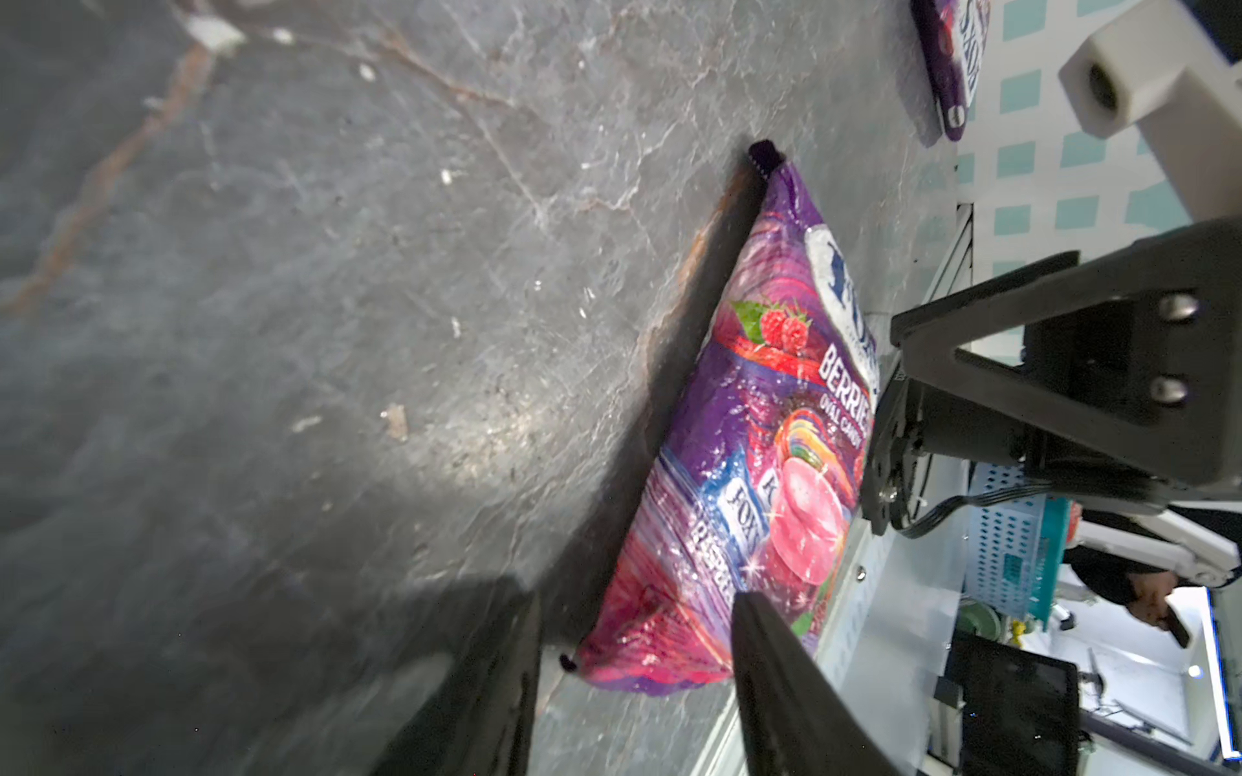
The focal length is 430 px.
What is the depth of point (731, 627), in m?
0.098
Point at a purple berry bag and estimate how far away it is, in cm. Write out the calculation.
Location: (744, 518)
Edges: (682, 689), (836, 245)
Apparent span = √((836 − 682)² + (689 − 245)²) = 470 px
True span ≈ 13.7 cm
Distance = focal length × true span / apparent span = 430 × 13.7 / 470 = 12.5 cm
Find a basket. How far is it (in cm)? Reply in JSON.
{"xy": [1019, 529], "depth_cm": 56.6}
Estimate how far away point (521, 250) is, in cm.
8.9
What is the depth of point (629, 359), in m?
0.115
